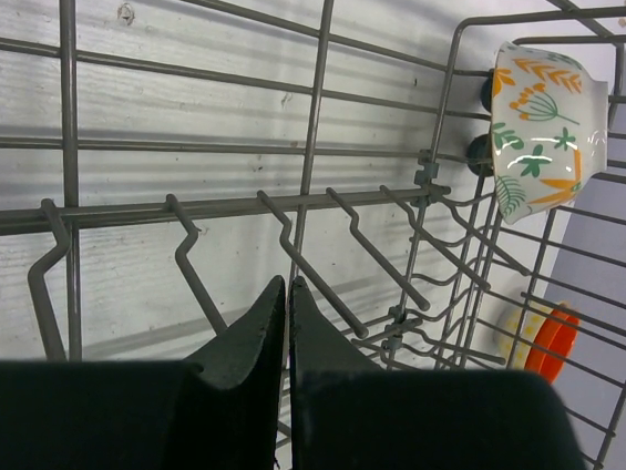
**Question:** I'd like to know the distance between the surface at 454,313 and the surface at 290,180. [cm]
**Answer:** 27.5 cm.

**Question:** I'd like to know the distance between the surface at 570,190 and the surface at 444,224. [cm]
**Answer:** 13.8 cm.

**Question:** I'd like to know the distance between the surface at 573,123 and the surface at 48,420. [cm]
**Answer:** 26.1 cm.

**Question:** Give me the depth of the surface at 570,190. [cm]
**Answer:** 24.1 cm.

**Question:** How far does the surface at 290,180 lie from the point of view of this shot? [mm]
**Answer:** 244 mm.

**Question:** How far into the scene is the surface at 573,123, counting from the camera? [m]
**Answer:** 0.228 m.

